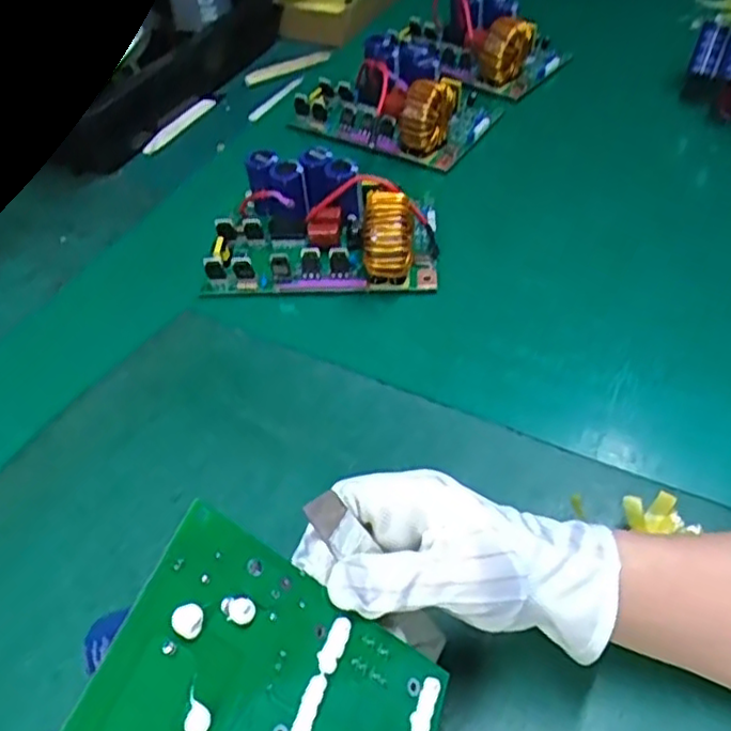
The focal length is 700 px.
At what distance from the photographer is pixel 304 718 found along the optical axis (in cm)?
25.6

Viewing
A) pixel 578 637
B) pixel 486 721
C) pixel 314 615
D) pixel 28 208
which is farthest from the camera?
pixel 28 208

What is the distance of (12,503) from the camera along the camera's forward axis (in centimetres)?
45.7

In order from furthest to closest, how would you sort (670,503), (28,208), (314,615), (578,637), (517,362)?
(28,208) > (517,362) > (670,503) > (578,637) > (314,615)

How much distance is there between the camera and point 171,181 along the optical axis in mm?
687

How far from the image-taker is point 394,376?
512 mm

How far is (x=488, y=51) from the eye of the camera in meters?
0.74

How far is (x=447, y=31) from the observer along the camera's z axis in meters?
0.81

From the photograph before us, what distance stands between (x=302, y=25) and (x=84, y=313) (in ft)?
1.62

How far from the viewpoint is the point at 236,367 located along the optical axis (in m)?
0.52

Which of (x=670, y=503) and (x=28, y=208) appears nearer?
(x=670, y=503)

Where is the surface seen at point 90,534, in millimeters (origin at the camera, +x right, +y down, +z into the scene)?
(-172, 106, 439)

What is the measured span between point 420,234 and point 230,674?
0.42m

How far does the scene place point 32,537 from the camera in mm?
439

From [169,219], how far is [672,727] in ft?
1.75

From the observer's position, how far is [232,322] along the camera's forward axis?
55.0cm

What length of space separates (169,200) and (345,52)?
32.5 cm

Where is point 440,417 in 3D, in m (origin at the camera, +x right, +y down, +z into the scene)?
(0.051, 0.035, 0.479)

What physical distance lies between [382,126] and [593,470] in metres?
0.41

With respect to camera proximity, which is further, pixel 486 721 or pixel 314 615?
pixel 486 721

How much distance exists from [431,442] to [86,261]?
0.35 meters

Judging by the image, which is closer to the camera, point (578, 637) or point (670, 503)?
point (578, 637)

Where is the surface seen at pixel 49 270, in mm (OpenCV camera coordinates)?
(-272, -82, 607)
